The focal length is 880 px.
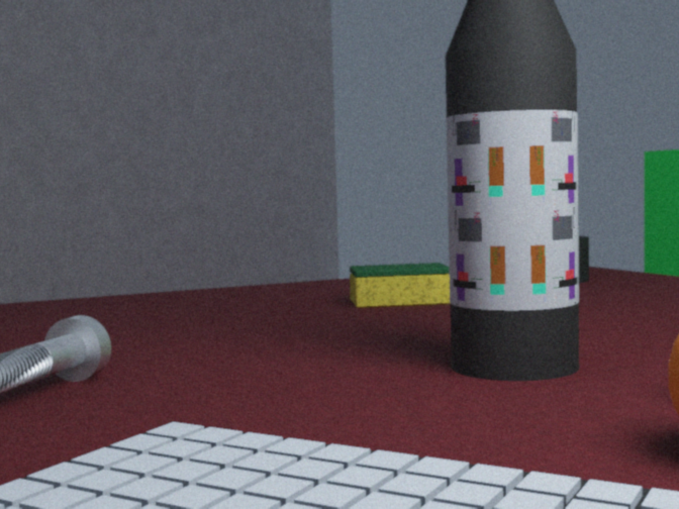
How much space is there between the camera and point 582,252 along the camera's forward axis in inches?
37.00

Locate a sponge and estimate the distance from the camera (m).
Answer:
[399, 285], 0.798 m

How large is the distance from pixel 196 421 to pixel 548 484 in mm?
205

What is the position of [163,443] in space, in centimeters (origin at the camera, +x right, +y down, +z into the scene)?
(-6.6, 7.1, 33.3)

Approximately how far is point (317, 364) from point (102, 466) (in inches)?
10.07

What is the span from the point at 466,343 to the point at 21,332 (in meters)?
0.396

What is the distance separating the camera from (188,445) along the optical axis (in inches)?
12.86

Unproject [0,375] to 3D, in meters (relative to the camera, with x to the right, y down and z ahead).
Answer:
(-0.171, 0.061, 0.449)

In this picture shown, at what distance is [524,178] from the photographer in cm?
47.8

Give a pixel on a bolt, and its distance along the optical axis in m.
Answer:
[65,352], 0.501 m

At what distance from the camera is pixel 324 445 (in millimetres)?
324

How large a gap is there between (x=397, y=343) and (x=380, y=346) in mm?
16

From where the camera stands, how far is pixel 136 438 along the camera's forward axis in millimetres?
339

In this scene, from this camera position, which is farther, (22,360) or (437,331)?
(437,331)

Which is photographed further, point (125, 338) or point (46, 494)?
point (125, 338)

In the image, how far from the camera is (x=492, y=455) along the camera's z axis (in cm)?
35.6

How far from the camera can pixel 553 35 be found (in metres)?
0.479

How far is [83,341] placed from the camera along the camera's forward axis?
52.1cm

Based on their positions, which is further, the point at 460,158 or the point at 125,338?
the point at 125,338
